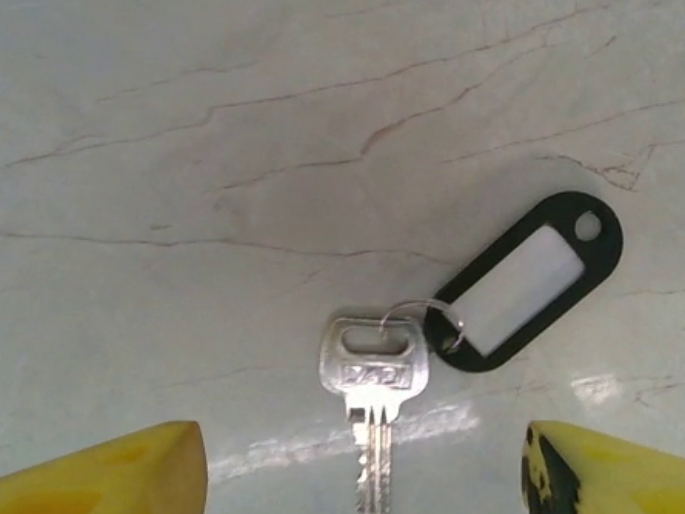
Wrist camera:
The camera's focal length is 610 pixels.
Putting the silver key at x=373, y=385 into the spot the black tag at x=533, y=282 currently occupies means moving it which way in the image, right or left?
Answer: right
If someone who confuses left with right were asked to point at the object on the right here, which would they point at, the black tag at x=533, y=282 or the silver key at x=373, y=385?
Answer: the silver key
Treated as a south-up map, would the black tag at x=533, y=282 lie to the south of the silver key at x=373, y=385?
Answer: yes
